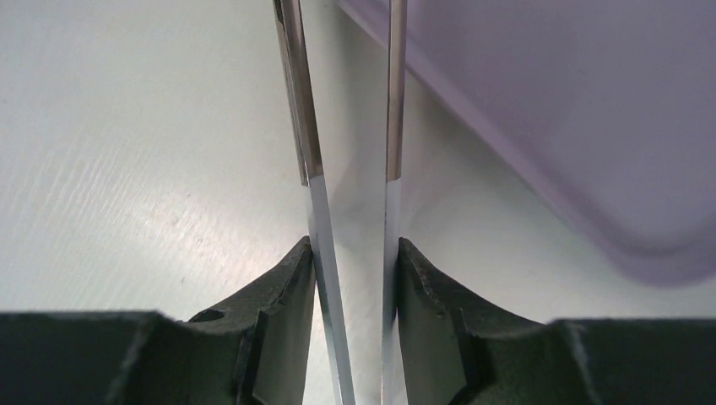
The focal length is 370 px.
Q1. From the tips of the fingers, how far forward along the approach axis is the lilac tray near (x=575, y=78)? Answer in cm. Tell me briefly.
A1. 4.3 centimetres from the fingertips.

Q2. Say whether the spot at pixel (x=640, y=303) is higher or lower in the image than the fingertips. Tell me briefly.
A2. In the image, the spot at pixel (x=640, y=303) appears lower than the fingertips.

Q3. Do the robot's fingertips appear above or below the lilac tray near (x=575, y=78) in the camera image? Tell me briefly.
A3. The robot's fingertips appear below the lilac tray near (x=575, y=78) in the camera image.

